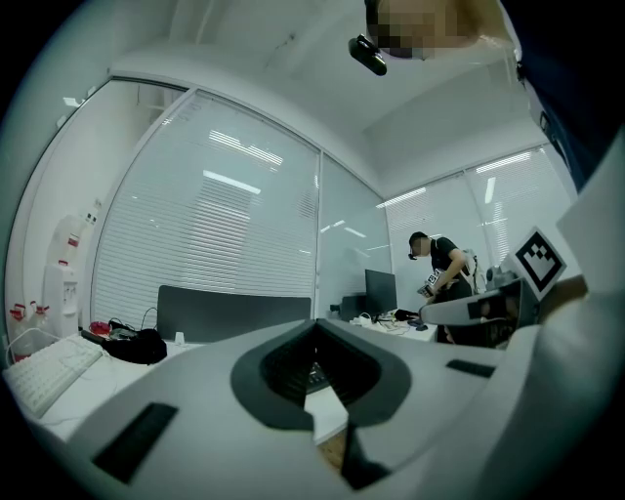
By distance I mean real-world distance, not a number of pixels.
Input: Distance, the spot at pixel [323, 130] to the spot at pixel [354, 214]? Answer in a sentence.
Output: I'd say 104.7 cm.
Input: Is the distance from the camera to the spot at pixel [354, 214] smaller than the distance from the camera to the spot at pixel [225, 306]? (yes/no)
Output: no
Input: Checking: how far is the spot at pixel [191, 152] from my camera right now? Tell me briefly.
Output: 61.6 cm or so.
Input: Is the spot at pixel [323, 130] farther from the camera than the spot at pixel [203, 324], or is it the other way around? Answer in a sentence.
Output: The spot at pixel [323, 130] sits farther back.
